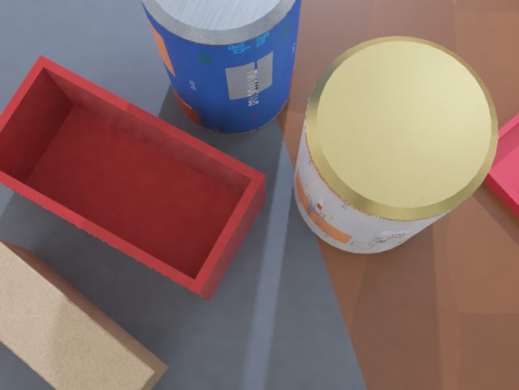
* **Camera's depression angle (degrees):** 78°
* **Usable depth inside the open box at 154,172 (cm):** 5cm
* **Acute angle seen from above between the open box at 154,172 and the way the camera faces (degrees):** 59°
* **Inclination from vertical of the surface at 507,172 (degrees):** 90°
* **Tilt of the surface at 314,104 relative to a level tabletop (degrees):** 44°
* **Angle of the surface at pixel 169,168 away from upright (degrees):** 90°
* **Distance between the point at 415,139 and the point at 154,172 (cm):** 16cm
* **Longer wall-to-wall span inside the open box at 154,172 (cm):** 11cm
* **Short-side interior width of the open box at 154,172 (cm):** 5cm
